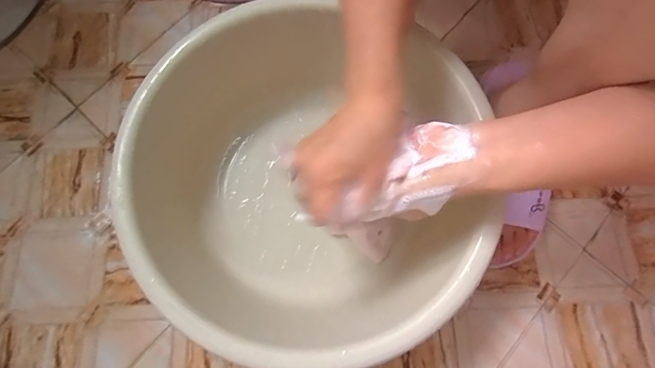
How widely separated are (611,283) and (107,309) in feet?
1.915

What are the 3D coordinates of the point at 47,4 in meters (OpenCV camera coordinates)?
(-0.410, -0.264, 0.542)

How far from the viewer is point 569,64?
303 millimetres

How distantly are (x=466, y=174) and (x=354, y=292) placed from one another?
210 millimetres

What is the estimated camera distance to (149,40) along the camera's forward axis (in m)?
0.537

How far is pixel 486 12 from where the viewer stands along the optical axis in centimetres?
55.8

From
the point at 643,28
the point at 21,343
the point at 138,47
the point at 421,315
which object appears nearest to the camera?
the point at 643,28

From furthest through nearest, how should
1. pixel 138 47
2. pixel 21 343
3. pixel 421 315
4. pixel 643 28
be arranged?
pixel 138 47
pixel 21 343
pixel 421 315
pixel 643 28

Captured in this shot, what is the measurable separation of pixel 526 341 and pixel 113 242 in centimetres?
49.3

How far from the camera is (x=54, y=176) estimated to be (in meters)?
0.486

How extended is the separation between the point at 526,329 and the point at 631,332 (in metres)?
0.118

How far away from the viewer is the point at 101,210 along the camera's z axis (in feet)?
1.584

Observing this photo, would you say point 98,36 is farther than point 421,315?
Yes

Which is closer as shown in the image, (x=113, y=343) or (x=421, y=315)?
(x=421, y=315)

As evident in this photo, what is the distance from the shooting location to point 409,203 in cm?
31.1

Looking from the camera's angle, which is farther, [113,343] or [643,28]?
[113,343]

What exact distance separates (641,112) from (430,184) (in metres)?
0.140

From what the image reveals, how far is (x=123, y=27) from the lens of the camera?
1.786ft

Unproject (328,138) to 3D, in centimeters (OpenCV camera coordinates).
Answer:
(0.0, -3.6, 30.0)

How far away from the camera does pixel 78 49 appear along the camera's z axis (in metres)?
0.530

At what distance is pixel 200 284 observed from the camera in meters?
0.439

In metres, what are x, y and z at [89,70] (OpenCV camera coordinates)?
(-0.330, -0.159, 0.520)

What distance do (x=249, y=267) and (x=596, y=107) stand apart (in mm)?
367
